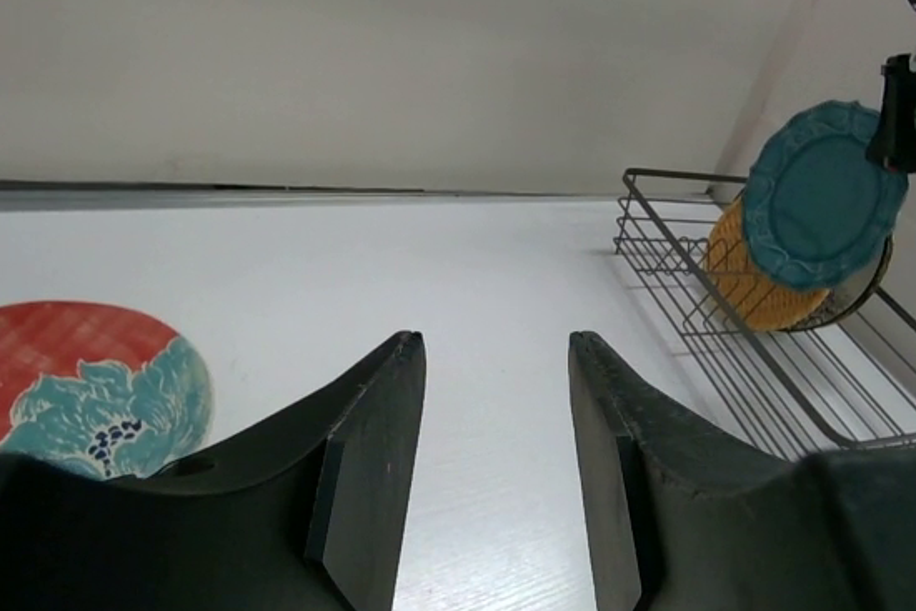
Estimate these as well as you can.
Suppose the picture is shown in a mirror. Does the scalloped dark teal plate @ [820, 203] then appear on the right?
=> No.
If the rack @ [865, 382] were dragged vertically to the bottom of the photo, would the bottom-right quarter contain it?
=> Yes.
